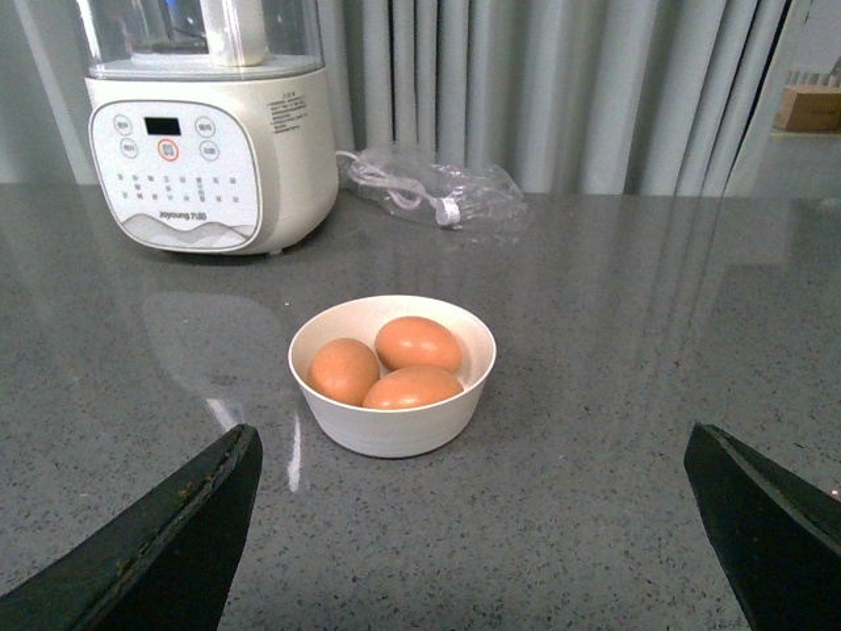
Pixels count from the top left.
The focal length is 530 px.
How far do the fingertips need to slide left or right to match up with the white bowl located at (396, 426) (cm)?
2.1 centimeters left
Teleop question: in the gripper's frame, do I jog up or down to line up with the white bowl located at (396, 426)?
down
